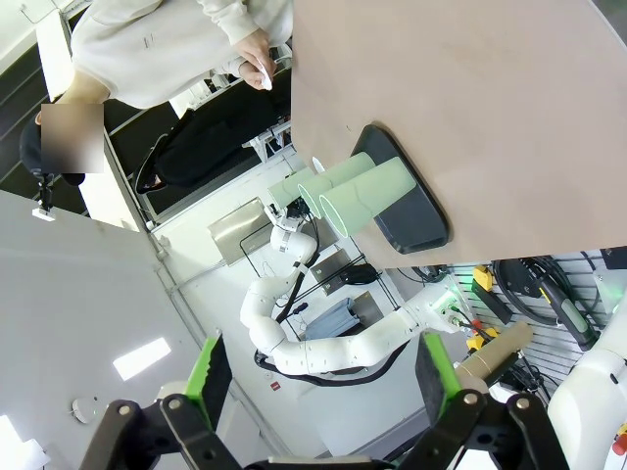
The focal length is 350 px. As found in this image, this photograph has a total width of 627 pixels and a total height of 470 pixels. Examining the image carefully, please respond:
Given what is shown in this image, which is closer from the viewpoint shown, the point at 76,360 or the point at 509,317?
the point at 509,317

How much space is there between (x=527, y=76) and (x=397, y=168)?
1.081ft

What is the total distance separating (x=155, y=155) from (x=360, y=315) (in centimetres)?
300.4

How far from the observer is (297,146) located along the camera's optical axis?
4.281 feet

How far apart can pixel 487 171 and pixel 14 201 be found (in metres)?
2.73

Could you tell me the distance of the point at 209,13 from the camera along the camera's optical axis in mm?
650

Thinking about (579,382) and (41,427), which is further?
(41,427)

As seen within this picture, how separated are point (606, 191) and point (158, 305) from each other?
3841 mm

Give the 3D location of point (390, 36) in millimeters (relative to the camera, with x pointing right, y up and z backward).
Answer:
(99, 280, -414)

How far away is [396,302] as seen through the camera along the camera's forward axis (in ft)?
14.39

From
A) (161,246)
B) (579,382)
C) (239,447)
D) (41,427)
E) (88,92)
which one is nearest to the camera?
(579,382)

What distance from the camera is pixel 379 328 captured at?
1071 millimetres

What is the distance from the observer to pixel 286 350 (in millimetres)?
1067

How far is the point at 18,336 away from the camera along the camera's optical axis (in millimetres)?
1360

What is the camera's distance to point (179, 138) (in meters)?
2.40

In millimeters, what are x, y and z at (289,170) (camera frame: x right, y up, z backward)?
(-369, 1007, -4764)

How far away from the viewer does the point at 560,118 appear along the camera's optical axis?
0.845ft

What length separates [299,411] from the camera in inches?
164.62

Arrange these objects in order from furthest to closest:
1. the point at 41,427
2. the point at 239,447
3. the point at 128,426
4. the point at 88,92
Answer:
the point at 239,447 → the point at 41,427 → the point at 88,92 → the point at 128,426

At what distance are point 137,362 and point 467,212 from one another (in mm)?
2731

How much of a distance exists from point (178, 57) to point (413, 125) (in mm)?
612

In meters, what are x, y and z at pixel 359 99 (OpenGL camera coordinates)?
(0.079, 0.270, -0.619)

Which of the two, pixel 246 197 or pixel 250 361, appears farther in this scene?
pixel 246 197
